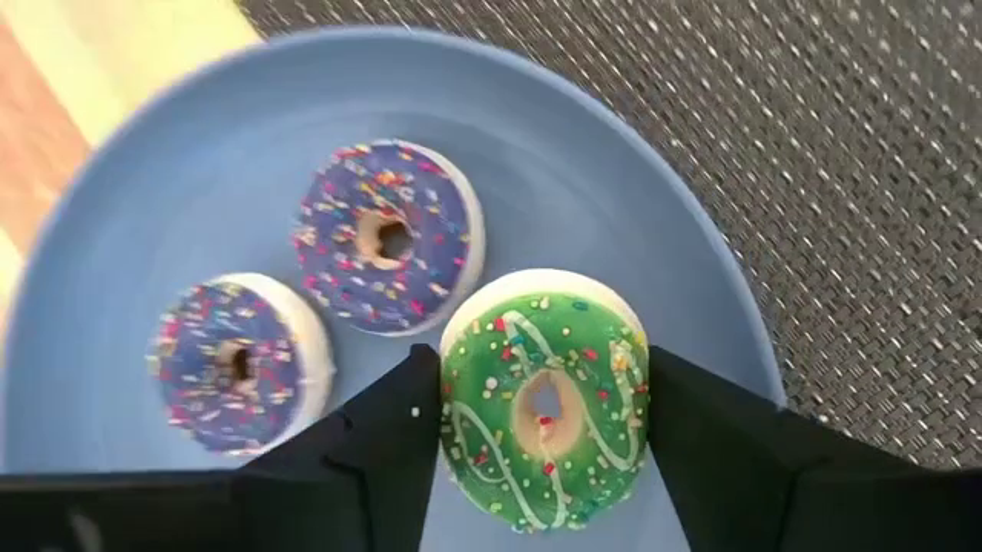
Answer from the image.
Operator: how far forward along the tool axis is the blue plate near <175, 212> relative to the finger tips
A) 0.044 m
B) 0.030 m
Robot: A
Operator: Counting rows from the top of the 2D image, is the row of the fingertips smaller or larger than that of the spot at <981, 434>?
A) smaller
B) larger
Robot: A
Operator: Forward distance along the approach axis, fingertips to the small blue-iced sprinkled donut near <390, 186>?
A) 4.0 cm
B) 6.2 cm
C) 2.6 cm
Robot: C
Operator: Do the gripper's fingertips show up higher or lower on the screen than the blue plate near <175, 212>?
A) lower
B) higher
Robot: A
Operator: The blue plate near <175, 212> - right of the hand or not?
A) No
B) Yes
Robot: A
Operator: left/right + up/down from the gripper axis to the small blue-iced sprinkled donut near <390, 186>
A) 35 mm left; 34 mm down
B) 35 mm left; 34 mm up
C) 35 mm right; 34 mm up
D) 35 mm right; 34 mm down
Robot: B
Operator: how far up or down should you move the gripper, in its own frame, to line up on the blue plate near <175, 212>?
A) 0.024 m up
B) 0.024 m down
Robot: A
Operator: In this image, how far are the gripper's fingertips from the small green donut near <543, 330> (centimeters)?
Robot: 1.5 cm
